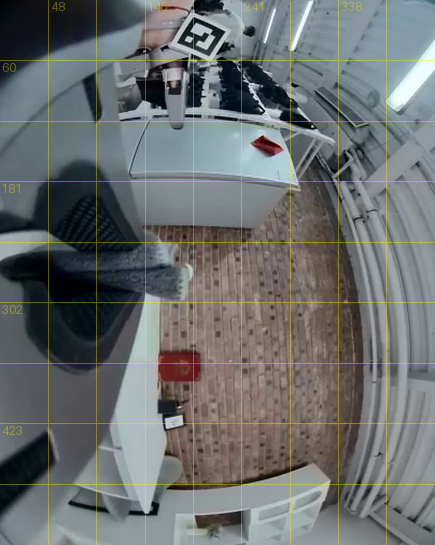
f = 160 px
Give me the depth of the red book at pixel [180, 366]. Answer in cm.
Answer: Approximately 95.3cm.
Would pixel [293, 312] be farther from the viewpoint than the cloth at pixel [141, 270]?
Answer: Yes.
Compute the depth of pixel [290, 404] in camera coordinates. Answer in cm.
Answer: Approximately 99.7cm.
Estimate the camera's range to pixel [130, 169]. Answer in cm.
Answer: Approximately 66.4cm.
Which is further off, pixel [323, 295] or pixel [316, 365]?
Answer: Pixel [323, 295].
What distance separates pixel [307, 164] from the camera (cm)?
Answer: Approximately 117.2cm.
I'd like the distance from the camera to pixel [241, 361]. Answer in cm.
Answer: Approximately 106.1cm.
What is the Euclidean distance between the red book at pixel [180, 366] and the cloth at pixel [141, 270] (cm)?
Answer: Approximately 107.7cm.
